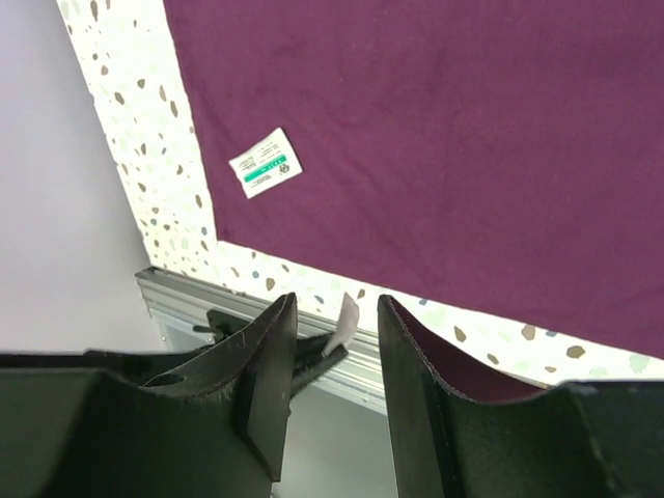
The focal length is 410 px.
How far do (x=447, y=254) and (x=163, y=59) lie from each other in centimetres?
38.5

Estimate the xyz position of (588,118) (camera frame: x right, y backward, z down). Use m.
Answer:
(0.164, -0.267, -0.090)

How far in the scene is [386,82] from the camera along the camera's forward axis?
0.33 m

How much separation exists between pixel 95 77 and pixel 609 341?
26.42 inches

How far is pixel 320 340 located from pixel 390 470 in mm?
495

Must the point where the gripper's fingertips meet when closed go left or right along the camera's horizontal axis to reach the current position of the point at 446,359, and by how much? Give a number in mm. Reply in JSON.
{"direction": "right", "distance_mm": 24}

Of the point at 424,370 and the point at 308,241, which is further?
the point at 308,241

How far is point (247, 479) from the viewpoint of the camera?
75mm

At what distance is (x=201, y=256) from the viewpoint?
602mm

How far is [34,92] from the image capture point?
56.0cm

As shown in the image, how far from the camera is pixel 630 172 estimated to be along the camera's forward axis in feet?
0.88

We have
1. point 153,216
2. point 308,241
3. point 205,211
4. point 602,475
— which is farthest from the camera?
point 153,216

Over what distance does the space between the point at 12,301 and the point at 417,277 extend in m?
0.58

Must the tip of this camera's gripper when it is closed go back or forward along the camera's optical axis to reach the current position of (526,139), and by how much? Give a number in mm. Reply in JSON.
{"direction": "forward", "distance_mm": 144}

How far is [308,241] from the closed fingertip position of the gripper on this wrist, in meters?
0.31

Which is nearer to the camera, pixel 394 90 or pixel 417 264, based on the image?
pixel 394 90

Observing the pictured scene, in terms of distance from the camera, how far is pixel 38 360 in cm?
11.0

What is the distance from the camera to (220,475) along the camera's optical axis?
0.06m

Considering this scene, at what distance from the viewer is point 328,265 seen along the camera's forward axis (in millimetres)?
459

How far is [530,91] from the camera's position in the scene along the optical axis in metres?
0.28

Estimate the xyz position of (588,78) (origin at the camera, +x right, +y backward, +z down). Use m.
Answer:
(0.159, -0.258, -0.113)

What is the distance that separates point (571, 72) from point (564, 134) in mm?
40

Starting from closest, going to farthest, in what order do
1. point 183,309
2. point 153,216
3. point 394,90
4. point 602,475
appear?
point 602,475, point 394,90, point 153,216, point 183,309

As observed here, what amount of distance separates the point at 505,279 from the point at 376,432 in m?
0.31

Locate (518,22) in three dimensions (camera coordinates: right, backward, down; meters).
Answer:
(0.117, -0.265, -0.153)

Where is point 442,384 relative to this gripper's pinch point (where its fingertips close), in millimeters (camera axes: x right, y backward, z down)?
(19, 81, 4)
